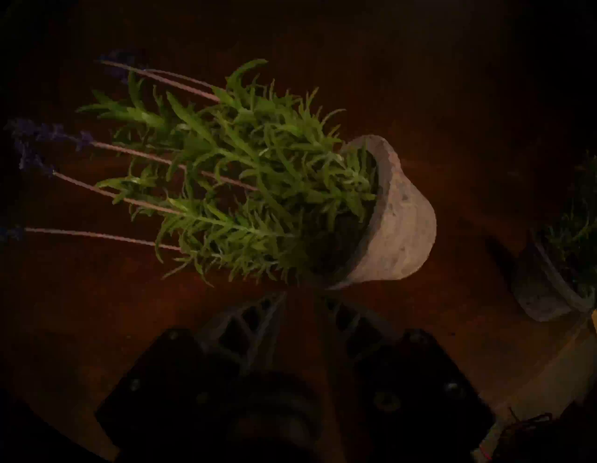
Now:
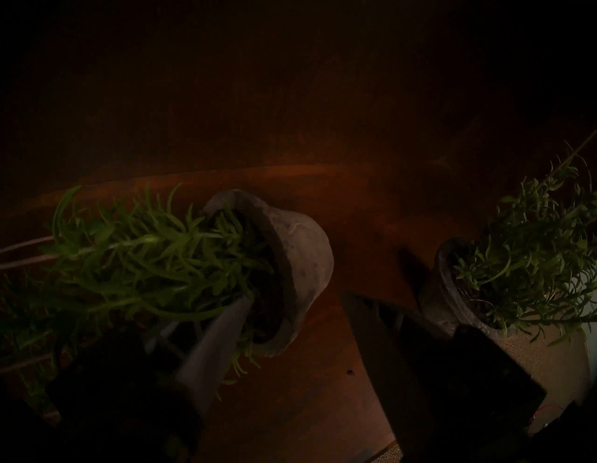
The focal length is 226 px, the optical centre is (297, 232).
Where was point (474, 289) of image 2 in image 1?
[561, 260]
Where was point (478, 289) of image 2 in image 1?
[564, 259]
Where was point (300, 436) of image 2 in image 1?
hidden
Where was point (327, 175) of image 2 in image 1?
[413, 168]
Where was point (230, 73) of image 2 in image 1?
[344, 63]
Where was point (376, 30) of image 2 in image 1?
[460, 39]
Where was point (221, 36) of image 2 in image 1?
[342, 30]
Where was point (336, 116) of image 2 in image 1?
[425, 111]
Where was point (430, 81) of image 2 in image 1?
[504, 88]
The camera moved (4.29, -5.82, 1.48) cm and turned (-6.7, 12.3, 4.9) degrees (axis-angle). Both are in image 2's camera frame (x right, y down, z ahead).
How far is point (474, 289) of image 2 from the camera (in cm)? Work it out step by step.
Match in image 1: (561, 260)
Lens distortion: too large to triangulate
Estimated depth ≈ 16.3 cm
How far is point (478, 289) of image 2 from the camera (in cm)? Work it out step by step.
Match in image 1: (564, 259)
Lens distortion: too large to triangulate
Estimated depth ≈ 16.2 cm
